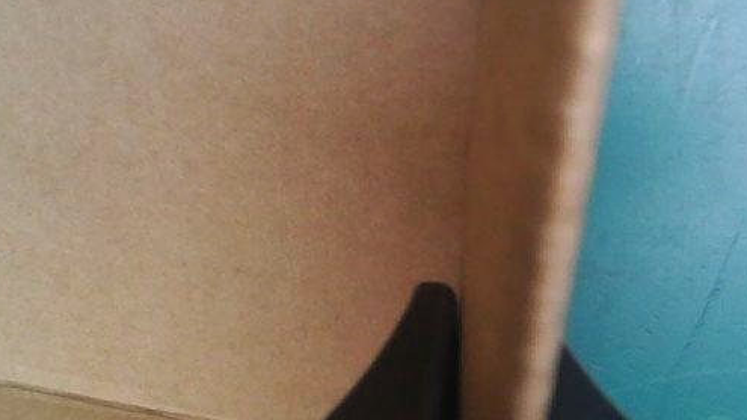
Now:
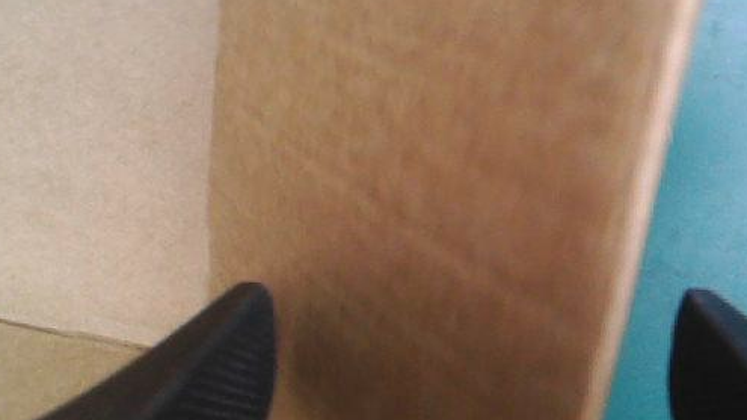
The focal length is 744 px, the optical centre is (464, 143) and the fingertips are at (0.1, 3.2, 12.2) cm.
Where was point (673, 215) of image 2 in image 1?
[599, 216]
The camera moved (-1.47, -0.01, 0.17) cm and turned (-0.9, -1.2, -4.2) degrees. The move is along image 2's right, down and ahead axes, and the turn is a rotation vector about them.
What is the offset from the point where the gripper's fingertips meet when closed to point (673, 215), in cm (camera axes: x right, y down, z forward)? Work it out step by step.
In image 1: (599, 216)
Lens distortion: small
With the camera's turn undone = (599, 216) rotated by (0.9, 1.2, 4.2) degrees = (610, 215)
Disparity in x = 610 - 673 = -63 px
Pixels from centre = 610 - 464 = 146 px
Depth = (focal length · move right - pixels from centre · move ahead) / disparity = (744 · (-1.47) - 146 · 0.17) / (-63) = (-1093.68 - 24.82) / (-63) = -1118.5 / (-63) = 17.8 cm
Right of the camera = (x - centre x) · depth / focal length = (673 - 464) · 17.8 / 744 = 5.0 cm
Down from the camera = (y - centre y) · depth / focal length = (215 - 143) · 17.8 / 744 = 1.7 cm
Offset = (right, down, depth) - fingertips = (5.0, 1.7, 17.8) - (0.1, 3.2, 12.2) = (4.9, -1.5, 5.6) cm
Would the fingertips close on that exact spot? no
